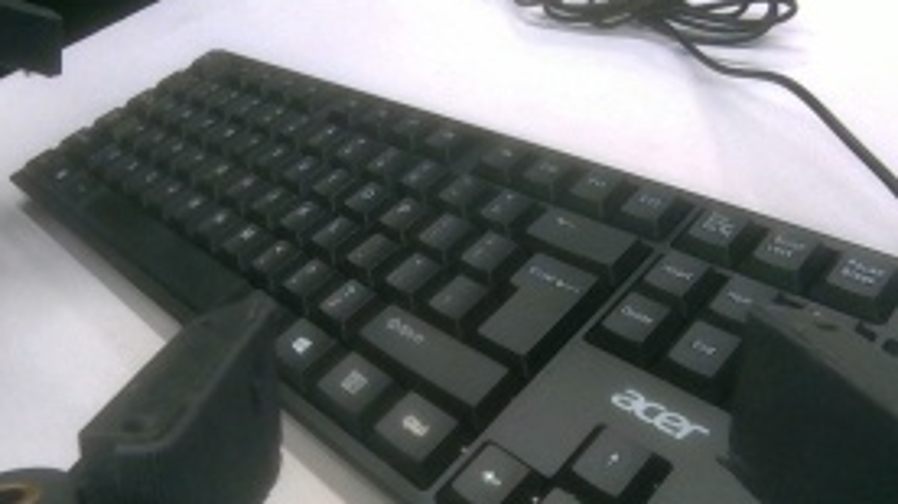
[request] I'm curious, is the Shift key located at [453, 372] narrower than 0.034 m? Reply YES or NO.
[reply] YES
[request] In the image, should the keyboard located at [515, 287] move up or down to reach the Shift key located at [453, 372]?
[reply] down
